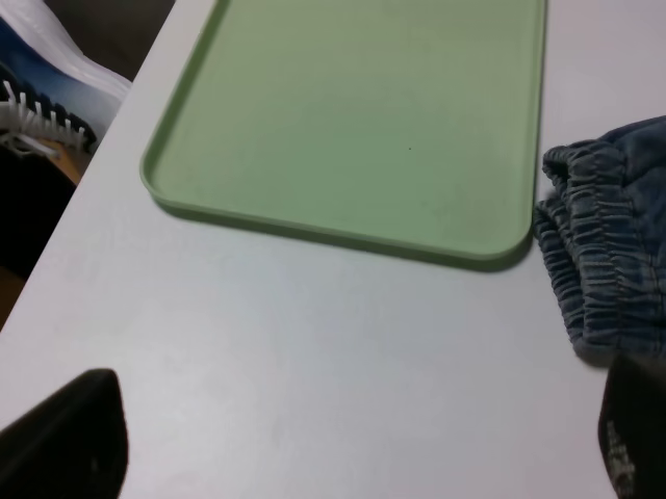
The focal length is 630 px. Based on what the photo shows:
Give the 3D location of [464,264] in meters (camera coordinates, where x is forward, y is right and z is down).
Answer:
(0.392, 0.082, 0.010)

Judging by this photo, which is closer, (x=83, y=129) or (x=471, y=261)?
(x=471, y=261)

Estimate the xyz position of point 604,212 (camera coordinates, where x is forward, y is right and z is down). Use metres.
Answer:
(0.358, 0.153, -0.020)

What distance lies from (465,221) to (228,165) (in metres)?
0.163

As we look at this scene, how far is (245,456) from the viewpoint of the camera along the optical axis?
0.332 metres

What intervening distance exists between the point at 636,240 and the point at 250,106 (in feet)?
0.883

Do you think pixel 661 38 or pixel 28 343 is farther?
pixel 661 38

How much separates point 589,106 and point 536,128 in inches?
2.00

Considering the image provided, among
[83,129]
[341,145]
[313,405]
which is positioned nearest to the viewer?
[313,405]

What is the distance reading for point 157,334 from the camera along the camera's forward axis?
368mm

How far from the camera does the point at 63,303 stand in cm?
37.8

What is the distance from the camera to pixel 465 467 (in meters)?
0.331

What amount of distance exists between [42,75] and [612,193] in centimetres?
61.0

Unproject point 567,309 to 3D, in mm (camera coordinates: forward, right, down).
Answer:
(361, 133, 35)

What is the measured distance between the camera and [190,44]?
0.497 metres

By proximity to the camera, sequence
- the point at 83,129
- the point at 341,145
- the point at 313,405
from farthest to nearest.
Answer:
the point at 83,129
the point at 341,145
the point at 313,405

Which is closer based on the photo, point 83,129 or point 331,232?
point 331,232

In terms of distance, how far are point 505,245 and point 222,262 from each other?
6.96 inches

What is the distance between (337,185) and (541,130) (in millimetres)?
152

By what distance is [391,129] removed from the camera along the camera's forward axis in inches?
17.65

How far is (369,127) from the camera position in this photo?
44.9cm

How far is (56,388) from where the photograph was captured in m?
0.351

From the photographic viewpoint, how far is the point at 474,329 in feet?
1.218
